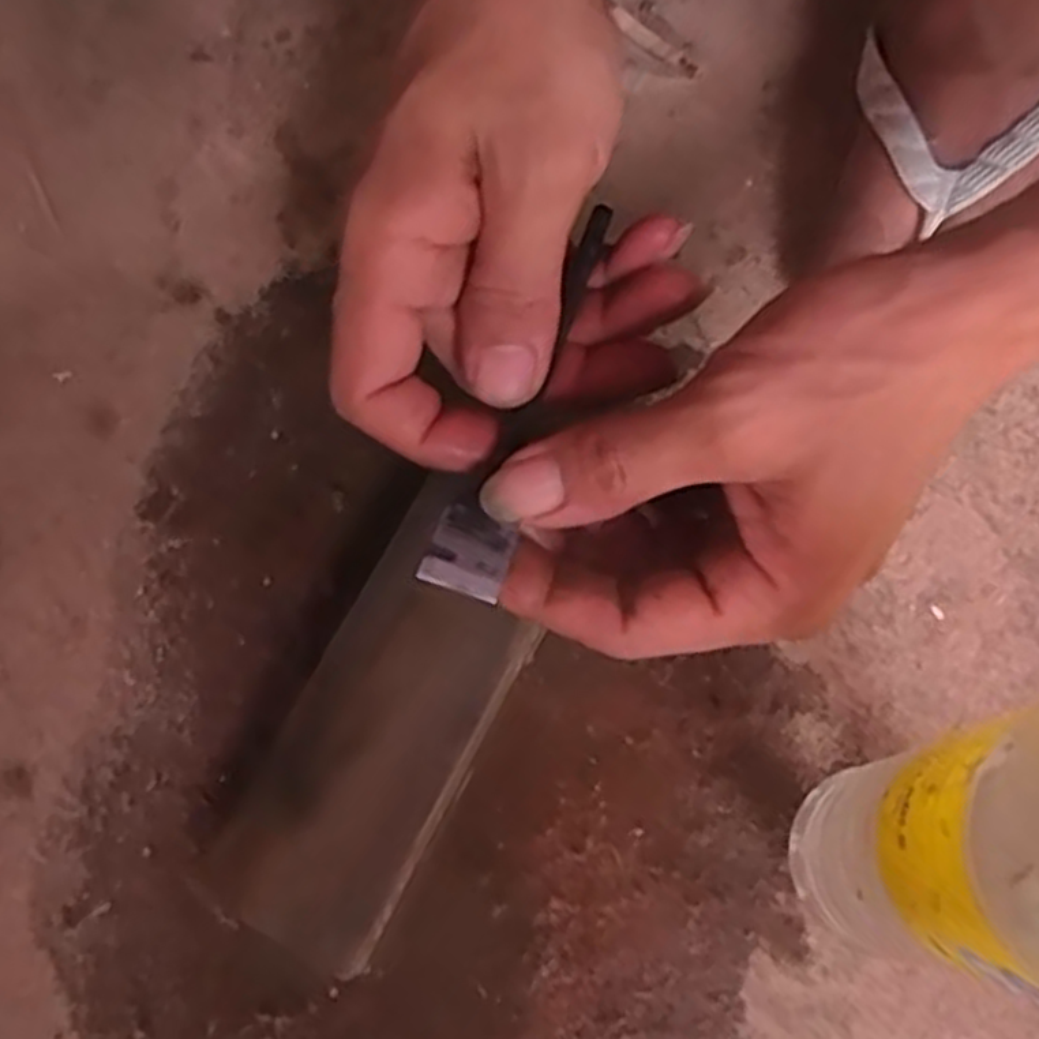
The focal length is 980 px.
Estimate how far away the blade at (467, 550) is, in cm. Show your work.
Endpoints: (476, 495), (444, 588)
Actual span ≈ 2.6 cm
Apparent span = √((476 - 444)² + (588 - 495)²) = 98 px
Depth = focal length × actual span / apparent span = 980 × 2.6 / 98 = 26.0 cm
